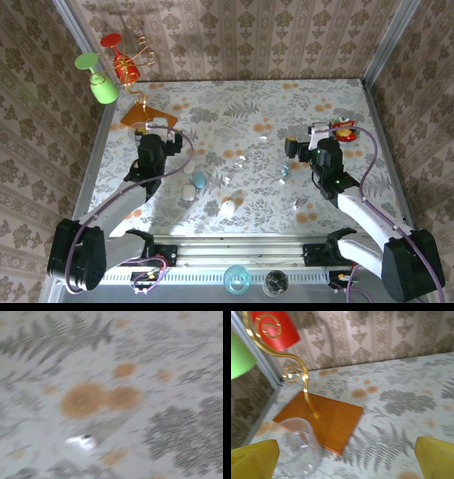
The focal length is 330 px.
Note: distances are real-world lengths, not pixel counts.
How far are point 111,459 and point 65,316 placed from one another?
234 mm

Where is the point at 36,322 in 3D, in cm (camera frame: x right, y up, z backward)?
(-9.9, 9.8, -45.9)

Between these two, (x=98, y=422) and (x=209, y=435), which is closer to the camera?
(x=209, y=435)

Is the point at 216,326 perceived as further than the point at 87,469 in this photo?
Yes

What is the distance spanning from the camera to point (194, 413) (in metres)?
0.305

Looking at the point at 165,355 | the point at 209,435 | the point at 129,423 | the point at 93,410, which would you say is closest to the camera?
the point at 209,435

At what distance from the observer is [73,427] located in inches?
13.04

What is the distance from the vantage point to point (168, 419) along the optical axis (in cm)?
30.9

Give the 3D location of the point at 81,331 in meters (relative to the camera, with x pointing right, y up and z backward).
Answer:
(-0.037, 0.081, -0.425)

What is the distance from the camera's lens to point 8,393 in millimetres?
383

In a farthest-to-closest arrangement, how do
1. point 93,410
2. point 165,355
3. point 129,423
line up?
point 165,355 > point 93,410 > point 129,423

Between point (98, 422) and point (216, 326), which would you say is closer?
point (98, 422)

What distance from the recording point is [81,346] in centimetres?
40.5

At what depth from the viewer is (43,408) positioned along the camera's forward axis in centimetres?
35.6

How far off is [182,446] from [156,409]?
0.160 ft

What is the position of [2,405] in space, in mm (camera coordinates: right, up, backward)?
(-113, -10, -373)

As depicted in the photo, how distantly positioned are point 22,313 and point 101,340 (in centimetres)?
14.6

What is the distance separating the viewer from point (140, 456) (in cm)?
29.2

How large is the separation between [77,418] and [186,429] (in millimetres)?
109

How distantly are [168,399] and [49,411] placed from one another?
0.404 feet

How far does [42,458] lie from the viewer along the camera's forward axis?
31.8 cm

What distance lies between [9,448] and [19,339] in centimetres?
16.3

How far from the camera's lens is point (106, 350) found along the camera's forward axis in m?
0.391
